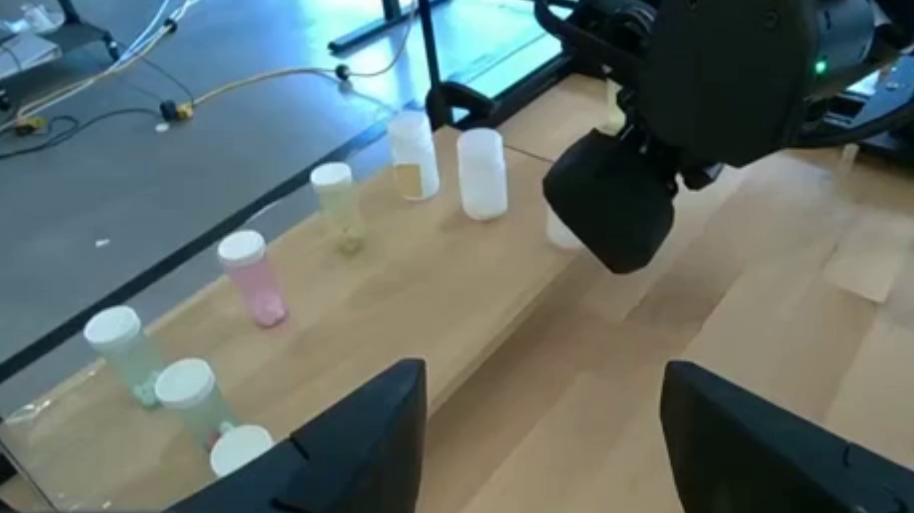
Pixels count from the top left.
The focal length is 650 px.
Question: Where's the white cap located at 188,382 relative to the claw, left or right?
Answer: left

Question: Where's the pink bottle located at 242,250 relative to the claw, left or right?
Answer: left

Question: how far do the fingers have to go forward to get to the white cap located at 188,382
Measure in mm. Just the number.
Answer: 177

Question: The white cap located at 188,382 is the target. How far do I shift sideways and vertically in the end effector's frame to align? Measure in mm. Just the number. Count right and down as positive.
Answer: [-153, 93]

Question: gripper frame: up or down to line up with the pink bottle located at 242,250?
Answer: down

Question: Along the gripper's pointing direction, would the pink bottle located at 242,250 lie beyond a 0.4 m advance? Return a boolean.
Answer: false

